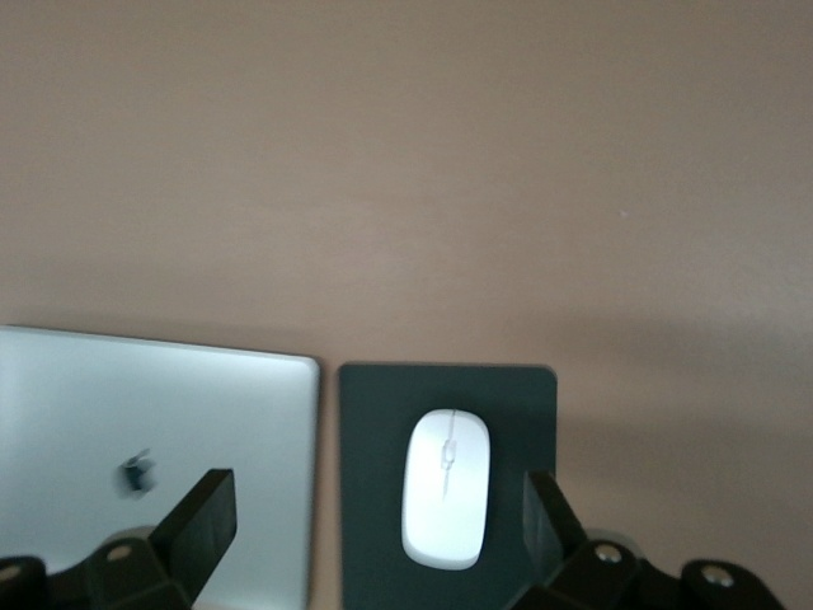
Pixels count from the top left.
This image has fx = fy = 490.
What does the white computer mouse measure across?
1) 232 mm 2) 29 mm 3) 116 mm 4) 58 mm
4) 58 mm
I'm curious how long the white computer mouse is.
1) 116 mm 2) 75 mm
1) 116 mm
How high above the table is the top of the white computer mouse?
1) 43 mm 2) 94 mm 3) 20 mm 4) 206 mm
3) 20 mm
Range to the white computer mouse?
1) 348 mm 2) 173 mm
1) 348 mm
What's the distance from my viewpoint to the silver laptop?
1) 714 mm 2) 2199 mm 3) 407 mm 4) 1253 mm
3) 407 mm
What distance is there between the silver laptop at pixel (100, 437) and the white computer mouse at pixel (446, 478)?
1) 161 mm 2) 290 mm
2) 290 mm
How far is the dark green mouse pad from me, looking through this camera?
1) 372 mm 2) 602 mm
1) 372 mm
